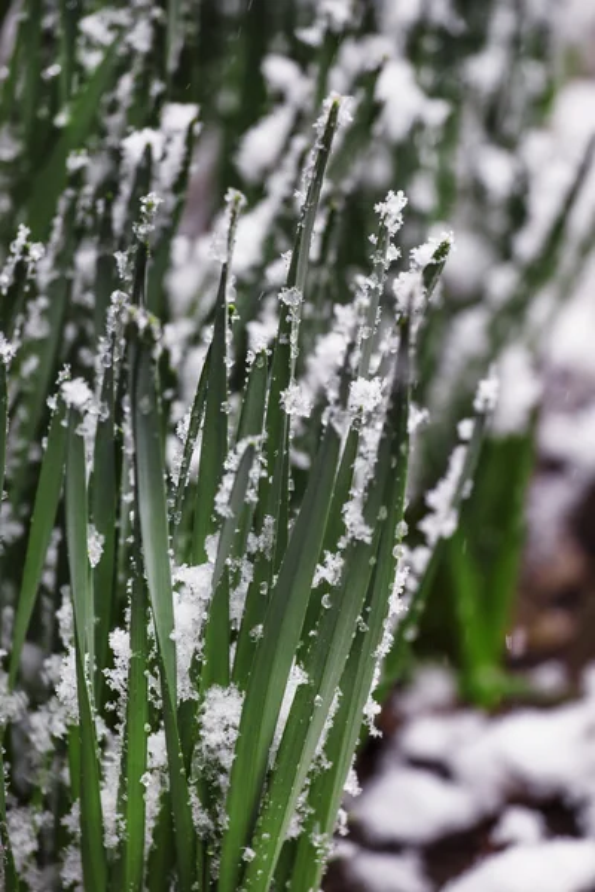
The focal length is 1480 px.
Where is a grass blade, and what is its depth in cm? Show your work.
Position in the image: (339, 631)
Edge pixels: (255, 889), (406, 323)
Size in the image = √((406 - 255)² + (889 - 323)²) = 586 px
True size ≈ 15.0 cm
Distance = focal length · true size / size in the image = 1480 · 15.0 / 586 = 37.9 cm
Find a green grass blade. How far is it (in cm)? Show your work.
Position in the image: (158, 577)
Edge pixels: (136, 332), (189, 889)
Size in the image = √((189 - 136)² + (889 - 332)²) = 560 px
True size ≈ 14.0 cm
Distance = focal length · true size / size in the image = 1480 · 14.0 / 560 = 37.0 cm
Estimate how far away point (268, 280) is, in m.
0.509
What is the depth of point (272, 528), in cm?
39.2
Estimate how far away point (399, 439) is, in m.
0.364
